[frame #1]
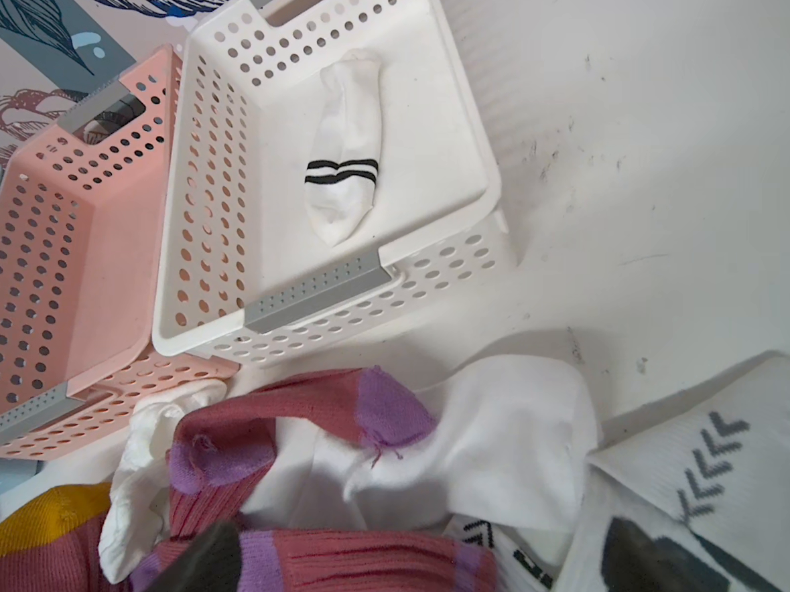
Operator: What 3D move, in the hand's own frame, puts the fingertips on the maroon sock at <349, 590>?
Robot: left: 3.1 cm / down: 11.3 cm / forward: 5.9 cm
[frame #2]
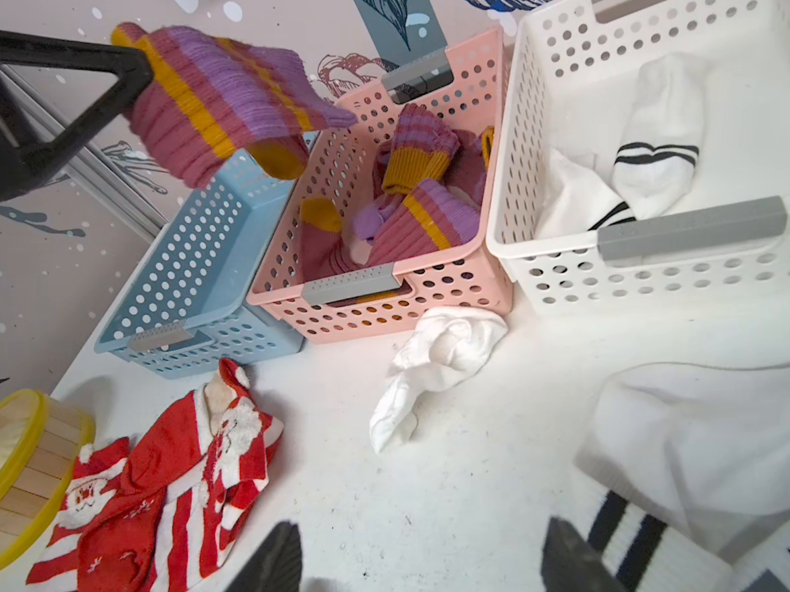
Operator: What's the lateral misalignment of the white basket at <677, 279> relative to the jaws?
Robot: right: 14.9 cm
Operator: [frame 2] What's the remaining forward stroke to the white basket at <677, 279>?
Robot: about 17.5 cm
